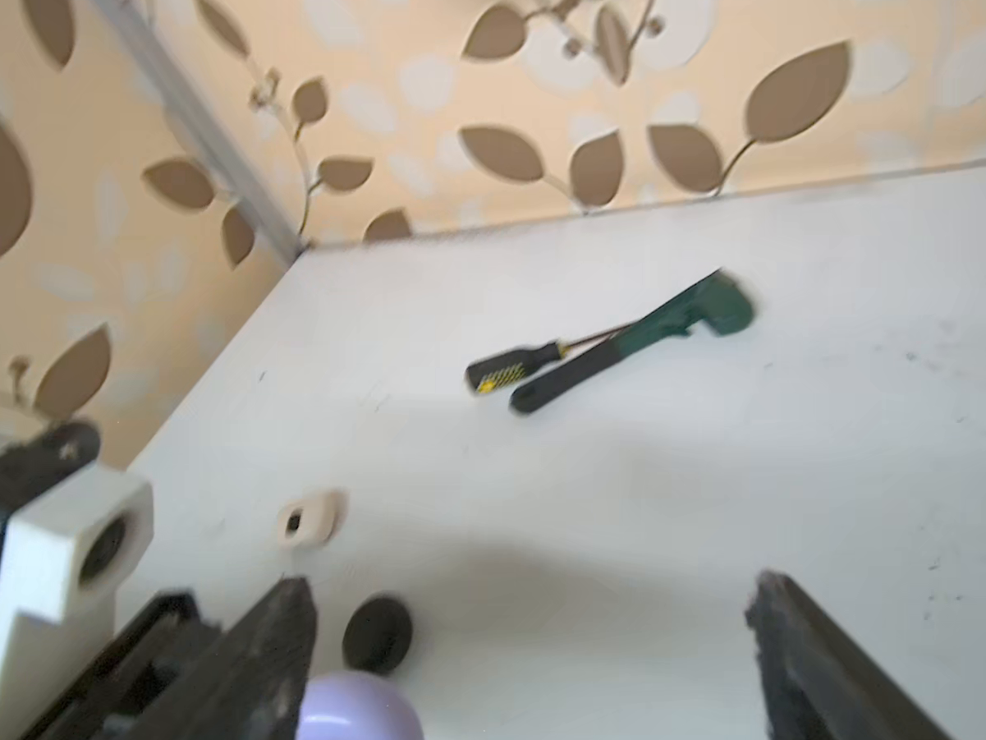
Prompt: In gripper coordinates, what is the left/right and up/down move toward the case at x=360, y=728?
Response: 2.1 inches to the left / 4.2 inches down

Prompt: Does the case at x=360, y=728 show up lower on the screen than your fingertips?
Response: Yep

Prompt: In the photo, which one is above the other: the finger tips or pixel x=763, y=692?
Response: The finger tips

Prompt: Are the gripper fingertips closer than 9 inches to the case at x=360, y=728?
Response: Yep

